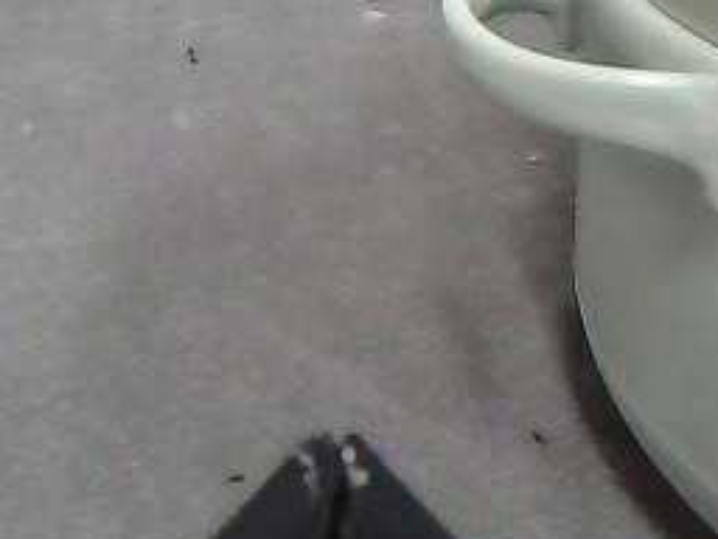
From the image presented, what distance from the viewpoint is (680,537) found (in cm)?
27.9

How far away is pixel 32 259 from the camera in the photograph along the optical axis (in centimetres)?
39.6

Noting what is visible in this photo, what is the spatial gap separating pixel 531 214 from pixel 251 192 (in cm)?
9.2

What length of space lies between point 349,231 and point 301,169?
43 millimetres

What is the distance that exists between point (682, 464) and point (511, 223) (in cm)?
14.4

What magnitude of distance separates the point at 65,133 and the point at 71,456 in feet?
0.575

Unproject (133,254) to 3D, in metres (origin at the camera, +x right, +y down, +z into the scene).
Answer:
(-0.070, -0.005, 0.392)

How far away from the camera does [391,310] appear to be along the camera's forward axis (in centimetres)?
35.5

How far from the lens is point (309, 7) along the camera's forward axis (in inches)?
20.90

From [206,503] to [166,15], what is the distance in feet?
0.959

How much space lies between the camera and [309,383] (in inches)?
13.14

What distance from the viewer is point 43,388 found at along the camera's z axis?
34.3cm

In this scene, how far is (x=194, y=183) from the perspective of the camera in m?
0.423

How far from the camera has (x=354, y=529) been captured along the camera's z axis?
0.108 metres

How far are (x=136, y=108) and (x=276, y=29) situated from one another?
76 mm

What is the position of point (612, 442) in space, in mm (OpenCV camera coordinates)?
(60, 41, 305)

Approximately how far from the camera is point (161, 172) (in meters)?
0.431

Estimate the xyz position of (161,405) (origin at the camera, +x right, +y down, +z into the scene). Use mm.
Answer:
(-52, 35, 332)
